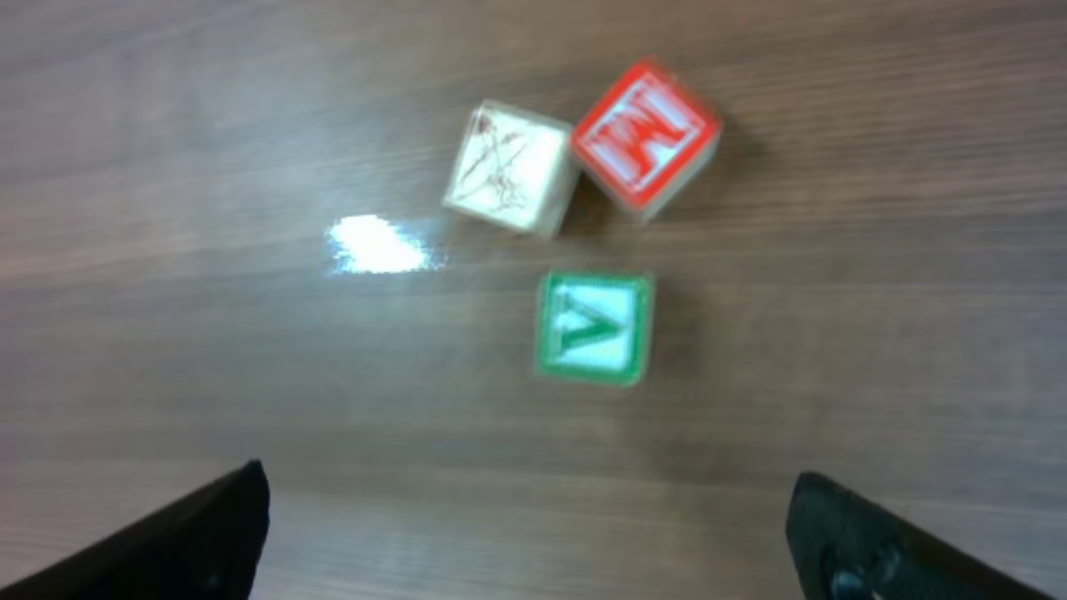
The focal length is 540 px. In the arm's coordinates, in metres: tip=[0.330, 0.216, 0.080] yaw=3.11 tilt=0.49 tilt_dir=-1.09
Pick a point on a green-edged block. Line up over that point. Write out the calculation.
Green-edged block: at (594, 319)
Spot straight below the gripper: (597, 401)
Gap right in the image ≈ 0.003 m
Gap up in the image ≈ 0.029 m
Image right, in the arm's axes = (cos(yaw), sin(yaw)) = (cos(3.11), sin(3.11)) = (-1.000, 0.032)
Image up, in the arm's axes = (-sin(yaw), cos(yaw)) = (-0.032, -1.000)
Move = gap right · image right + gap up · image up = 0.003 · (-1.000, 0.032) + 0.029 · (-0.032, -1.000) = (-0.004, -0.029) m
Target = tip + move = (0.330, 0.216) + (-0.004, -0.029) = (0.326, 0.187) m
Distance to move = √((-0.004)² + (-0.029)²) = 0.029 m
Lined up before moving (within 0.02 m)? 0.029 ≥ 0.02, so no
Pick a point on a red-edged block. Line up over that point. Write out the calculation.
Red-edged block: at (646, 135)
Spot straight below the gripper: (597, 401)
Gap right in the image ≈ 0.017 m
Gap up in the image ≈ 0.080 m
Image right, in the arm's axes = (cos(yaw), sin(yaw)) = (cos(3.11), sin(3.11)) = (-1.000, 0.032)
Image up, in the arm's axes = (-sin(yaw), cos(yaw)) = (-0.032, -1.000)
Move = gap right · image right + gap up · image up = 0.017 · (-1.000, 0.032) + 0.080 · (-0.032, -1.000) = (-0.020, -0.079) m
Target = tip + move = (0.330, 0.216) + (-0.020, -0.079) = (0.310, 0.137) m
Distance to move = √((-0.020)² + (-0.079)²) = 0.081 m
Lined up before moving (within 0.02 m)? 0.081 ≥ 0.02, so no
